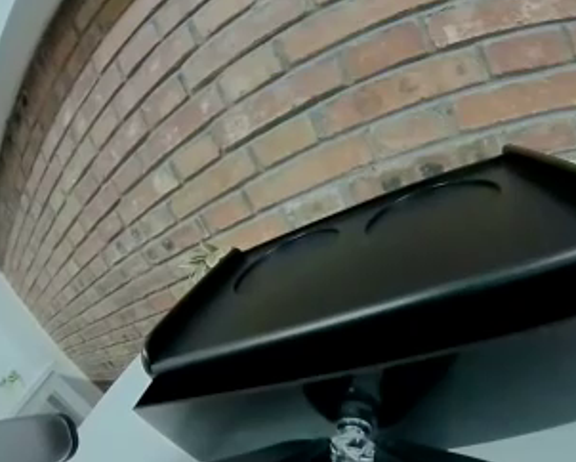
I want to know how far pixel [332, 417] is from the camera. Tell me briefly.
10.5 cm or so.
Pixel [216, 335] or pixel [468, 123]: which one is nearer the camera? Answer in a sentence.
Pretty sure it's pixel [216, 335].
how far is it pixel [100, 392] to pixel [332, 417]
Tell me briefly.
Around 200.1 cm, point to point.
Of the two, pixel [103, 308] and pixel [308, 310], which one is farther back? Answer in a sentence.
Pixel [103, 308] sits farther back.
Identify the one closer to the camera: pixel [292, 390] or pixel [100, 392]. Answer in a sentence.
That would be pixel [292, 390].
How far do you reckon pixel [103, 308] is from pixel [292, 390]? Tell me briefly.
Roughly 107.0 cm in a straight line.
